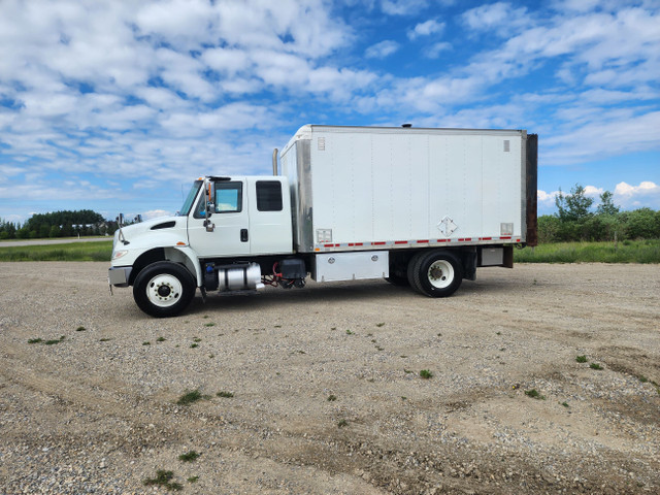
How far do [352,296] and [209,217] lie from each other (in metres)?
3.95

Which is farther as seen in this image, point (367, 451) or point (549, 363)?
point (549, 363)

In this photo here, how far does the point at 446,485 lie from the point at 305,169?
6.95 m

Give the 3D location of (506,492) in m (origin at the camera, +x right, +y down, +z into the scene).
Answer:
(1.22, 1.69, 2.95)

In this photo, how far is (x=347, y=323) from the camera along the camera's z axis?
7711 mm

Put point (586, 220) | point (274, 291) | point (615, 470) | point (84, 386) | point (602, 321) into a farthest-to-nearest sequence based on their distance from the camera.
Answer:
point (586, 220) > point (274, 291) > point (602, 321) > point (84, 386) > point (615, 470)

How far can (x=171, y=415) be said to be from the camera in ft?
13.8

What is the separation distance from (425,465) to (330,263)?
627cm

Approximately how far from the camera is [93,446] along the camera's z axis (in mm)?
3645

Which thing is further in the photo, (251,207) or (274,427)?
(251,207)

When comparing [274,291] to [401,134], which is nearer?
[401,134]

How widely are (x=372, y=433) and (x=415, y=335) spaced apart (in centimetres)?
320

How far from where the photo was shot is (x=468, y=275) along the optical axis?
408 inches

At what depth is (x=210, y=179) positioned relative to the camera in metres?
8.83

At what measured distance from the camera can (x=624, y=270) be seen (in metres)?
13.9

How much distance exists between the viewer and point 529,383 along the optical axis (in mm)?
4777

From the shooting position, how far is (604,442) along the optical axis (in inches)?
139

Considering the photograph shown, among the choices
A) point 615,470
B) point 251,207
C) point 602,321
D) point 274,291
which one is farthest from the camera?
point 274,291

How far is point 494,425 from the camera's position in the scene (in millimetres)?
3855

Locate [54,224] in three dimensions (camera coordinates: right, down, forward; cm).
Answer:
(-4846, -408, 7525)

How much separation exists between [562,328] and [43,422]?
7.17 metres

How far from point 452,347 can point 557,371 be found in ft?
4.66

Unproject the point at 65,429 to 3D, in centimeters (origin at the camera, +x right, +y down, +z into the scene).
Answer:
(-244, 168, 396)
